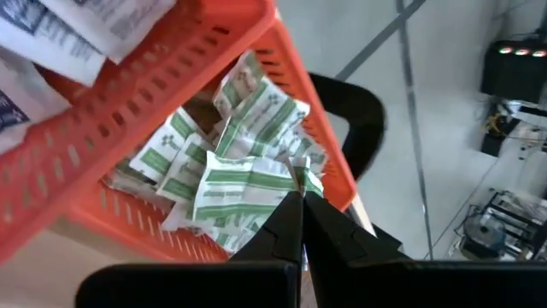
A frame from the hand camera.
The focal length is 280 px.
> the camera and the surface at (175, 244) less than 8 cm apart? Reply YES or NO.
NO.
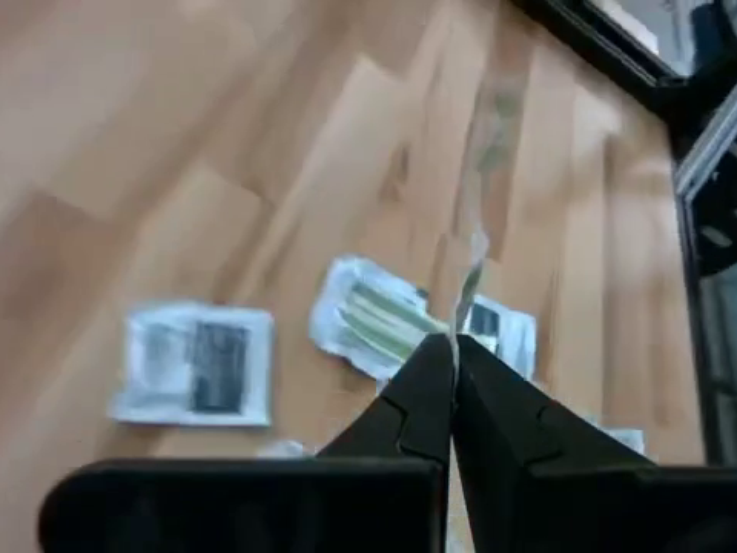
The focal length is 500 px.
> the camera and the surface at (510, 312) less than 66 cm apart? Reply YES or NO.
YES.
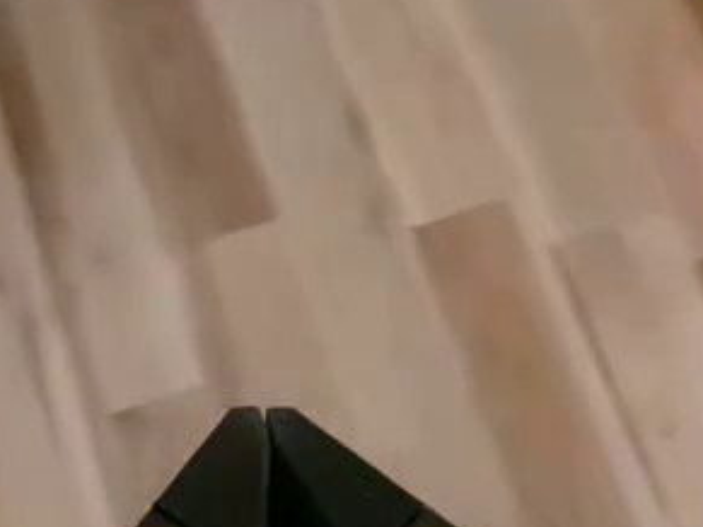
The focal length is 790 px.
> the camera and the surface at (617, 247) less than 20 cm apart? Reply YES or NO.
NO.
